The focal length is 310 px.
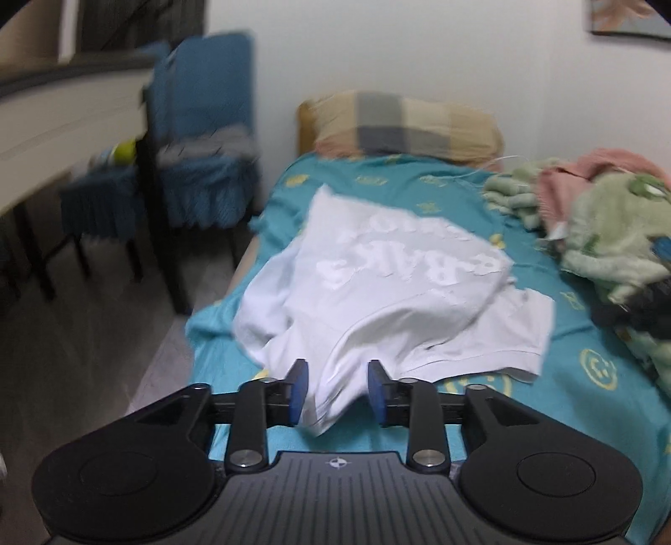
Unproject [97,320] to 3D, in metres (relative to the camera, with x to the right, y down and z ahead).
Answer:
(-0.862, 0.097, 0.875)

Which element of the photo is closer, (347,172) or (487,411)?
(487,411)

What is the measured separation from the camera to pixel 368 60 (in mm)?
1009

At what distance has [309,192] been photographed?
27.41 inches

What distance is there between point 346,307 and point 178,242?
1213mm

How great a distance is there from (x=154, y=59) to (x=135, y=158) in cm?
25.2

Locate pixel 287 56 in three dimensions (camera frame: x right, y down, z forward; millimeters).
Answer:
(-207, -964, 1000)

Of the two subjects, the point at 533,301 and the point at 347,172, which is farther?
the point at 347,172

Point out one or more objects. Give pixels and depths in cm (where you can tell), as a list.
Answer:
- teal bed sheet [565, 377]: 29.3 cm
- checked pillow [402, 125]: 94.8 cm
- white T-shirt [377, 302]

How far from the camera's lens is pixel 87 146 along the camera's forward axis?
38.5 cm

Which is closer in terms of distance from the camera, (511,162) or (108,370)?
(108,370)

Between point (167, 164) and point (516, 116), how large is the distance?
1446mm

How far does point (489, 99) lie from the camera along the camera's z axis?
1.071 meters

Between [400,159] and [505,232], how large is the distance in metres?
0.430

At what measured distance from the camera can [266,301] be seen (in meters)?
0.343

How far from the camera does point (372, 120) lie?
0.951 metres

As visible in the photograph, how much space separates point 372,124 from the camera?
94.8 centimetres

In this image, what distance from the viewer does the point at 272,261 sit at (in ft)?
1.217
